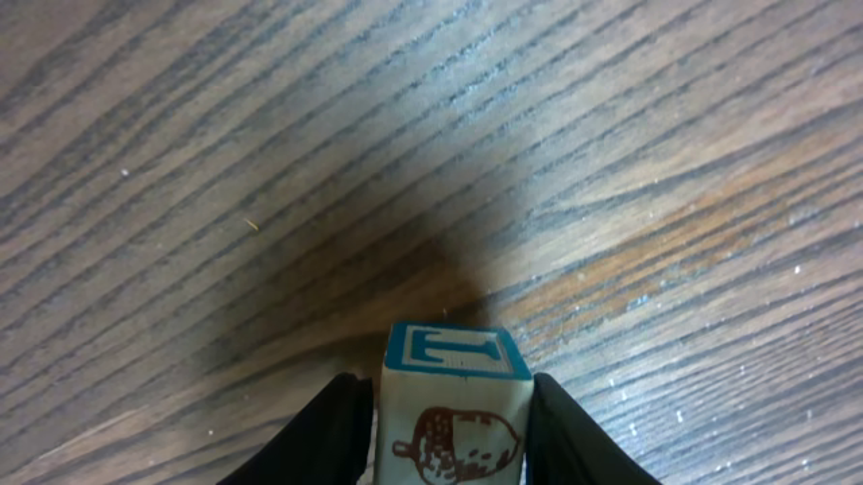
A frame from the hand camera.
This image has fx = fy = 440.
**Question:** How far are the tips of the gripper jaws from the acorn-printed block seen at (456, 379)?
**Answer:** 20 mm

